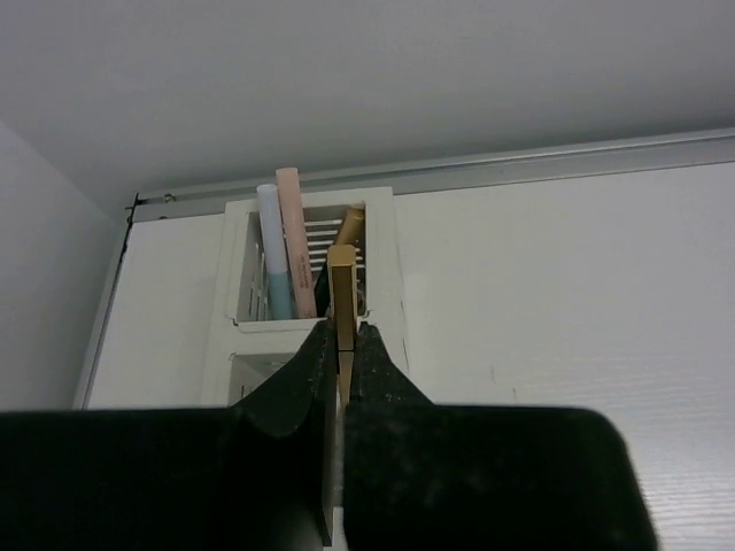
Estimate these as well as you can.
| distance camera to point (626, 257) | 37.0 cm. |
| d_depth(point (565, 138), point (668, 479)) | 16.1 cm. |
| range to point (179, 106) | 42.4 cm. |
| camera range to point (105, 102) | 42.0 cm. |
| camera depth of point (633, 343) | 33.9 cm. |
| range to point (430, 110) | 43.0 cm. |
